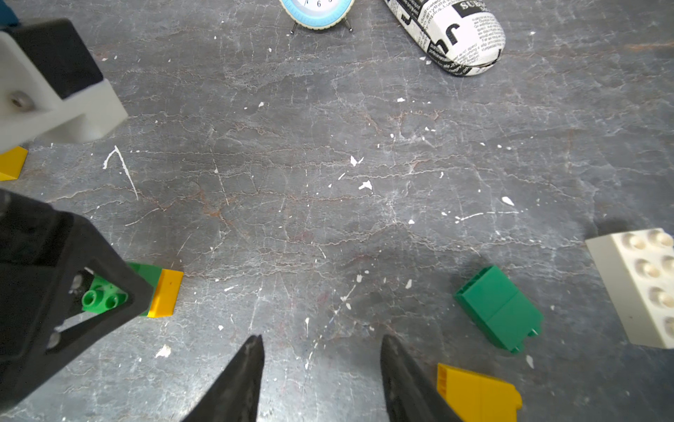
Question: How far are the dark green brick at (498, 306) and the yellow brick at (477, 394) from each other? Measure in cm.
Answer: Around 5.0 centimetres.

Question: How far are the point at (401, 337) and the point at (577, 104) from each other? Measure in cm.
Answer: Around 24.2 centimetres.

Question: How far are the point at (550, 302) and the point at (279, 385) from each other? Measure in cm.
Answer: Around 19.5 centimetres.

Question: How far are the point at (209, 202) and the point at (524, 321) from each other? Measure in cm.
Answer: Around 24.7 centimetres.

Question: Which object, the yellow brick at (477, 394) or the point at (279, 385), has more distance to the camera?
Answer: The point at (279, 385).

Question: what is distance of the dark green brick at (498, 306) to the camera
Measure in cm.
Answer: Around 15.2 centimetres.

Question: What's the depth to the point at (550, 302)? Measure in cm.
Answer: Around 16.3 centimetres.

